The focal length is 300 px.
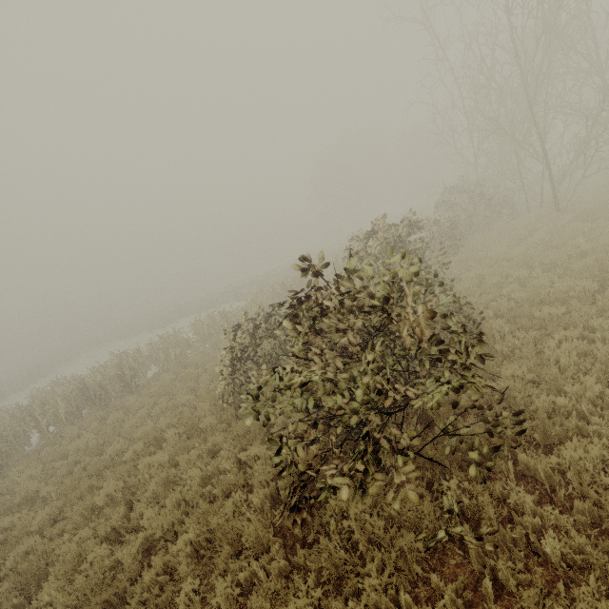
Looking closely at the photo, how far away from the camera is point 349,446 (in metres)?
5.62

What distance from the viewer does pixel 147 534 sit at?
5840mm

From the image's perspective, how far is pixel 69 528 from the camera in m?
6.59

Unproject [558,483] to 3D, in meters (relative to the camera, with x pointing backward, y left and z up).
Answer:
(-3.97, -3.31, -2.34)

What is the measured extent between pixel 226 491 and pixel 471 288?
31.5 ft

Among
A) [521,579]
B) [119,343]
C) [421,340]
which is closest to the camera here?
[421,340]

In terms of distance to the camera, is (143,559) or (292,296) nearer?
(292,296)

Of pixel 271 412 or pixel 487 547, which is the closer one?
pixel 487 547

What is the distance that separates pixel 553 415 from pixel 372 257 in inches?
247

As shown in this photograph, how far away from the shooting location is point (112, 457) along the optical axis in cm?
897

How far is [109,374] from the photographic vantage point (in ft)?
51.9

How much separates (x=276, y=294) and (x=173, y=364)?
802 centimetres

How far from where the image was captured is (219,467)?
6852mm

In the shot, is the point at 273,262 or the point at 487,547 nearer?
the point at 487,547

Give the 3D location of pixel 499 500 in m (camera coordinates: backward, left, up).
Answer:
(-4.11, -2.63, -2.65)

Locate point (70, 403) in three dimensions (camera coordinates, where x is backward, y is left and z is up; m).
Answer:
(-14.41, 11.05, -4.70)

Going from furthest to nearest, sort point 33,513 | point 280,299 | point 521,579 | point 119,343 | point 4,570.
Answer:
1. point 119,343
2. point 280,299
3. point 33,513
4. point 4,570
5. point 521,579

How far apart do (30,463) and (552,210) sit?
25.3 m

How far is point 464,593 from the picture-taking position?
329 cm

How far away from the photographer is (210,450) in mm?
7684
